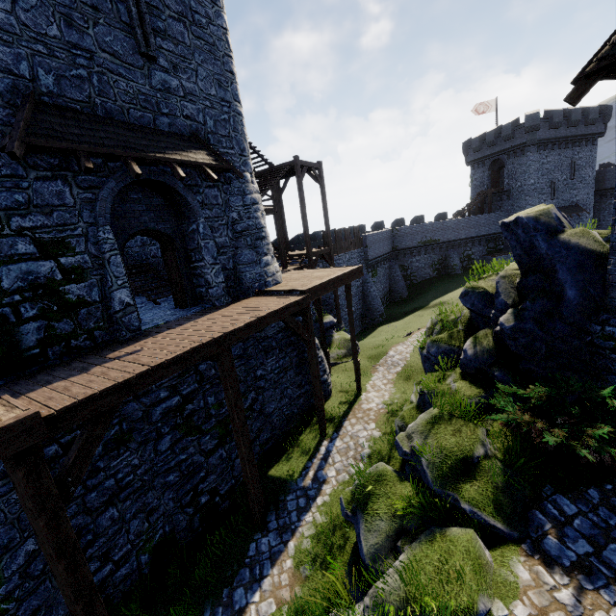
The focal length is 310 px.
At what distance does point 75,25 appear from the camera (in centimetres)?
738

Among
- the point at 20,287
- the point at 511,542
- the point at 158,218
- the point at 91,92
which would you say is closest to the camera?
the point at 511,542

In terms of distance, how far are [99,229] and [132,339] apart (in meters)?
2.91

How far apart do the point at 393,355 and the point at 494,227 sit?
105 feet

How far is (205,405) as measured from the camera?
982 centimetres

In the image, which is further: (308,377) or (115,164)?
(308,377)

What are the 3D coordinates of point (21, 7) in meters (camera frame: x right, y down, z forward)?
(-6.10, -6.41, 6.56)

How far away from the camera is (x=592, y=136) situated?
36.6 meters

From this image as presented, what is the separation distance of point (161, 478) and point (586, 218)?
52.8 meters

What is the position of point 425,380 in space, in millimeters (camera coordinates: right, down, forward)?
(3568, 2199, 9320)

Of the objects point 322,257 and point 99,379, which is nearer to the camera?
point 99,379

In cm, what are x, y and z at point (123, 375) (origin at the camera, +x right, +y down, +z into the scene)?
(-342, 126, 571)

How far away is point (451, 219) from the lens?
38.6 metres

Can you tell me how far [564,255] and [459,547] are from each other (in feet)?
24.5

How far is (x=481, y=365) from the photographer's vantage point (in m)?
8.74

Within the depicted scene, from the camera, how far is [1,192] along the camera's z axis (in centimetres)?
632

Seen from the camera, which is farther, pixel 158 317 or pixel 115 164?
pixel 158 317

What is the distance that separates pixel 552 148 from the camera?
36000mm

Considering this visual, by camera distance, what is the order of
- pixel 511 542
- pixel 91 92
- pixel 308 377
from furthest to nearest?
pixel 308 377 → pixel 91 92 → pixel 511 542

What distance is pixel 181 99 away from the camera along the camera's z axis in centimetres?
977

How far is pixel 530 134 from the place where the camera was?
3494cm

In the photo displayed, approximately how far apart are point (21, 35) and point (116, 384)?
7749mm

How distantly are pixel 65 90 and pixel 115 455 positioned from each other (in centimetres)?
878
